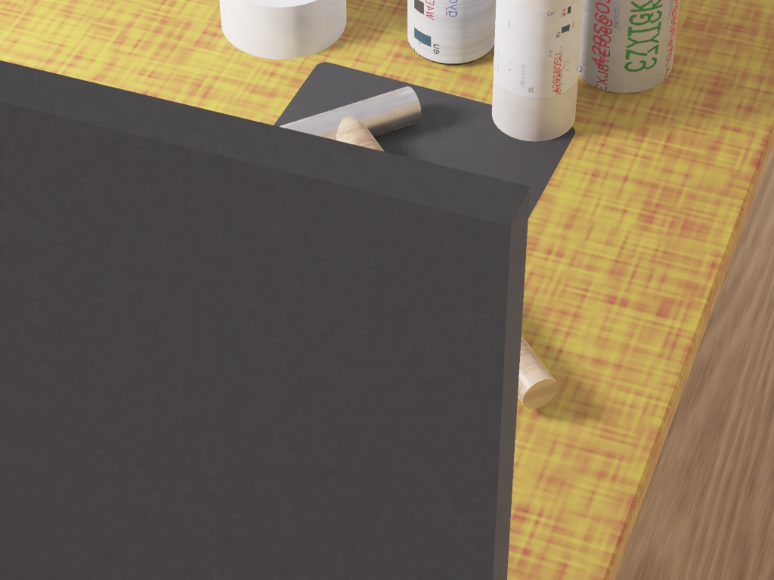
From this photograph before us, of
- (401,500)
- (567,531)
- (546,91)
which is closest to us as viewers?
(401,500)

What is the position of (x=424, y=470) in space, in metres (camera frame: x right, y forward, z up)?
(0.014, 0.754, -0.065)

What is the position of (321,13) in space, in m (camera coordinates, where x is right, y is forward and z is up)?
(-0.048, 1.538, 0.204)

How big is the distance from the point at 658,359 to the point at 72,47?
52.2 cm

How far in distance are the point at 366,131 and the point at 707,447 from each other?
118.6 cm

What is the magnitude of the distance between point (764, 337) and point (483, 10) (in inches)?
49.08

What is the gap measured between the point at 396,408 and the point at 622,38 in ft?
2.608

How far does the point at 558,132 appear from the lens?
4.875ft

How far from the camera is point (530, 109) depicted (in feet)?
4.807

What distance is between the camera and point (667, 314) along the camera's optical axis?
4.469ft

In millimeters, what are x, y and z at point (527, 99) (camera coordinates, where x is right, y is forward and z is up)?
(98, 1460, 133)

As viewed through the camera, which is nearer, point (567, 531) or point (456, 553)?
point (456, 553)

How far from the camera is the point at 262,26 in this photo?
153.5 cm

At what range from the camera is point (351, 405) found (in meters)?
0.744

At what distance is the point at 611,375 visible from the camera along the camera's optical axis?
52.10 inches

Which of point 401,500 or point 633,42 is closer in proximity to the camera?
point 401,500

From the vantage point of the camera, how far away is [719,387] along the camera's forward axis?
2.603m

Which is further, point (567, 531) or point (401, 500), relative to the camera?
point (567, 531)

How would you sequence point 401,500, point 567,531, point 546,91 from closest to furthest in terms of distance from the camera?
1. point 401,500
2. point 567,531
3. point 546,91

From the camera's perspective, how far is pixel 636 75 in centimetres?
150.6

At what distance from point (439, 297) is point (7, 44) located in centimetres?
94.7

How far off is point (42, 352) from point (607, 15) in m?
0.774

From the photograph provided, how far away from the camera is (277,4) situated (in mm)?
1523
